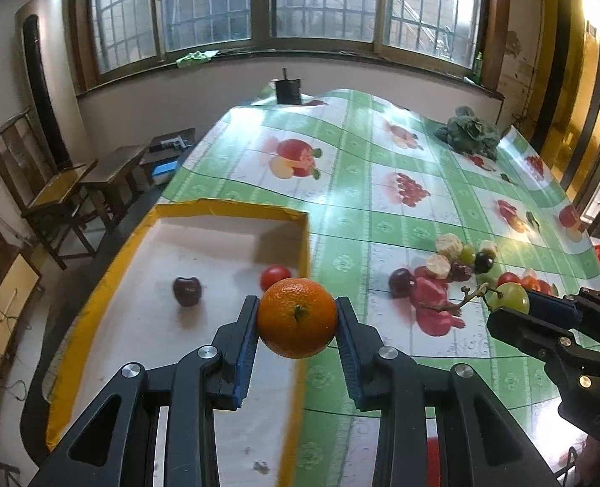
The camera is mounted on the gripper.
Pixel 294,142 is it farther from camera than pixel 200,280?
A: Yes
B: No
A

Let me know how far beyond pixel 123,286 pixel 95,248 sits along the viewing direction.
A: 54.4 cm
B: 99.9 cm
B

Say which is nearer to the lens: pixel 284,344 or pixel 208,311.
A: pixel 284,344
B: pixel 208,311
A

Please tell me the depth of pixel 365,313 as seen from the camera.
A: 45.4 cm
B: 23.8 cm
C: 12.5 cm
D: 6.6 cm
B

